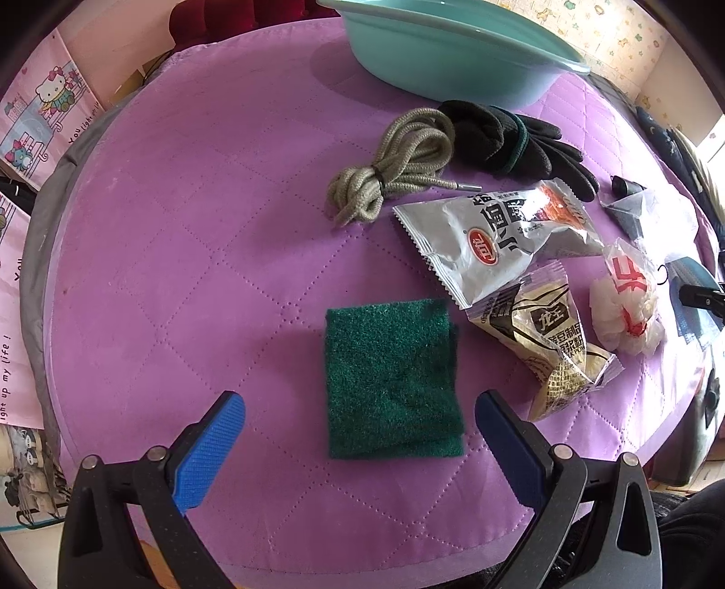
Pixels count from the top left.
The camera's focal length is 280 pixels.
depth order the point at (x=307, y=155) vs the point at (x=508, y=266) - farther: point at (x=307, y=155)
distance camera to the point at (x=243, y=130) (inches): 7.1
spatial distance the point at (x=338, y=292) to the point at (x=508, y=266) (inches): 3.6
